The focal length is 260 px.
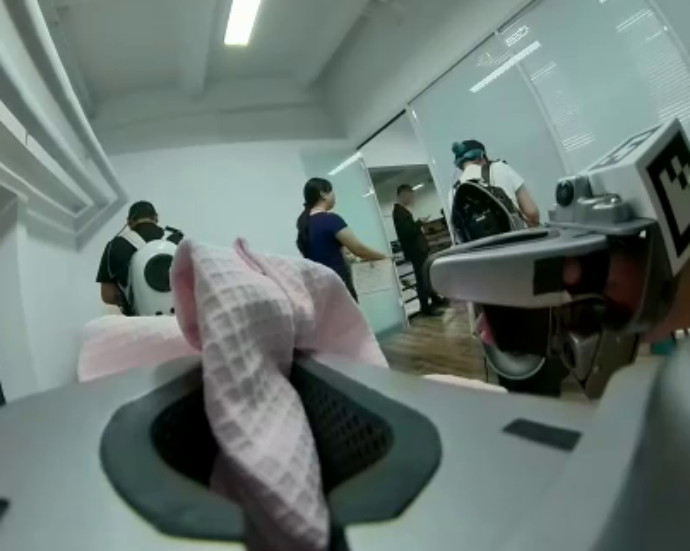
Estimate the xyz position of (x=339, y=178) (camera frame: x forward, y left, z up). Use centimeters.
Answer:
(304.4, 2.6, 116.9)

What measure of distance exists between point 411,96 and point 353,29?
3.789 feet

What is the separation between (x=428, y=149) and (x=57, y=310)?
3.52 meters

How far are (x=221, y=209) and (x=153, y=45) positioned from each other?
1732mm

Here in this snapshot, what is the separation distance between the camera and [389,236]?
352.1 centimetres

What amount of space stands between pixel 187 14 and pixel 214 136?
1256 mm

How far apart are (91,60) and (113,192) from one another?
4.199 feet

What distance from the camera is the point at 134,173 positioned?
5.731 feet

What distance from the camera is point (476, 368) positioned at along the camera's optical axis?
1933 mm

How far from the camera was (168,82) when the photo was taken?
1.79 m

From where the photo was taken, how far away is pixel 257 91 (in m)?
2.50

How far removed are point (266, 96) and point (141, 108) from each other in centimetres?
151.2

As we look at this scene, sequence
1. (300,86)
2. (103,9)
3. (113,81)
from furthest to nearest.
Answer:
(300,86) > (113,81) > (103,9)

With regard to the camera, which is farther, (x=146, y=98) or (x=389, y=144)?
(x=389, y=144)

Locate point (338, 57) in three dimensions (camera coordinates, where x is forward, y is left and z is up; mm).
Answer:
(2647, -92, 2751)

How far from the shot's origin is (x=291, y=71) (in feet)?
8.52

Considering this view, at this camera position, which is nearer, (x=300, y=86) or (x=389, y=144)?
(x=300, y=86)

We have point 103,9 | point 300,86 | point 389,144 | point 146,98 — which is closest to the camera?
point 103,9

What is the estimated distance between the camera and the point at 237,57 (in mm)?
2004

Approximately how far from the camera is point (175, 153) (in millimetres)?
1973

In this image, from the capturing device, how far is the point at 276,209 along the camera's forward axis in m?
2.56

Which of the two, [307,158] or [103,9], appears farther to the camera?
[307,158]

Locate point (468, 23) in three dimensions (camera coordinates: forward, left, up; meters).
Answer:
(1.581, -1.231, 1.998)
